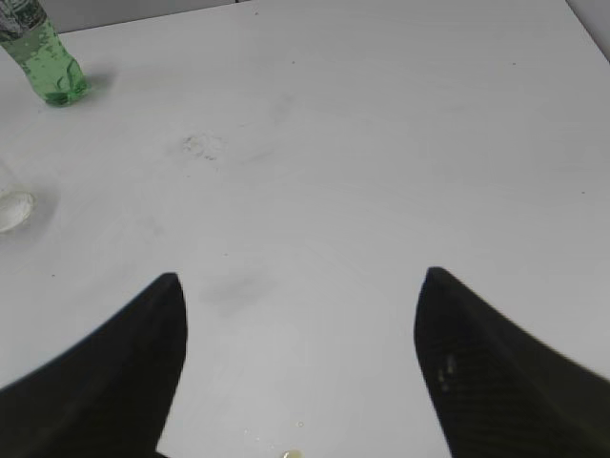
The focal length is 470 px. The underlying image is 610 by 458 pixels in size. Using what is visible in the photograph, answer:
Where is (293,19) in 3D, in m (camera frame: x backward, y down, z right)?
(-0.605, -0.247, -0.018)

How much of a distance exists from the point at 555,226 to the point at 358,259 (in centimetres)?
15.4

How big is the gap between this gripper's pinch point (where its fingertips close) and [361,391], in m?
0.222

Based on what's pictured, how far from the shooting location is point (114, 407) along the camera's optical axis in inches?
2.92

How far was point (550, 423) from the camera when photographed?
0.066 m

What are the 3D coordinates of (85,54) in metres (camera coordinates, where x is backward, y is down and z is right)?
(-0.638, -0.212, -0.300)

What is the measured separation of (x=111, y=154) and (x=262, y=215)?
0.658 feet

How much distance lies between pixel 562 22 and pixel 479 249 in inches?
12.21

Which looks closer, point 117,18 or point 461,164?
point 461,164

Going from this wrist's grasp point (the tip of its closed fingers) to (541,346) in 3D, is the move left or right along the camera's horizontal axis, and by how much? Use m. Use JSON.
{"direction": "right", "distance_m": 0.044}

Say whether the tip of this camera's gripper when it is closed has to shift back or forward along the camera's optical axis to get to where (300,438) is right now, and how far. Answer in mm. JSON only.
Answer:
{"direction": "forward", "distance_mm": 185}

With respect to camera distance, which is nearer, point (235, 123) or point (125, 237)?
point (125, 237)

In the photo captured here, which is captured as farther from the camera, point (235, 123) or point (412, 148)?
point (235, 123)

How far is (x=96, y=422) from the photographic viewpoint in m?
0.067

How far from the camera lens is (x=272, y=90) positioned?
525mm

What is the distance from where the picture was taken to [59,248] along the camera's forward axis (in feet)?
1.431

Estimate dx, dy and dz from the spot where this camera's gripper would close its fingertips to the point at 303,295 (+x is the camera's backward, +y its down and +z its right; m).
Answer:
(-0.245, 0.040, -0.002)

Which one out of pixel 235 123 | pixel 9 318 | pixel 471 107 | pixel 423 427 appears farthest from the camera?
pixel 235 123

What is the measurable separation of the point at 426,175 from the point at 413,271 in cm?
9.9

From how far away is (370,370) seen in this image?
32.5 centimetres

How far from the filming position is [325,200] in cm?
41.8

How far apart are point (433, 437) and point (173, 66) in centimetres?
49.8

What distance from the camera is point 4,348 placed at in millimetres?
383

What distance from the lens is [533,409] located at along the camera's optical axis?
0.070 metres

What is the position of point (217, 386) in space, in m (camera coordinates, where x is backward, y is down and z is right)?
(-0.335, 0.125, -0.064)

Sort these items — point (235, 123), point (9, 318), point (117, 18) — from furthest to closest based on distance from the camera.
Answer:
point (117, 18) > point (235, 123) > point (9, 318)

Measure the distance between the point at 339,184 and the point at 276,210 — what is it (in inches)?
2.44
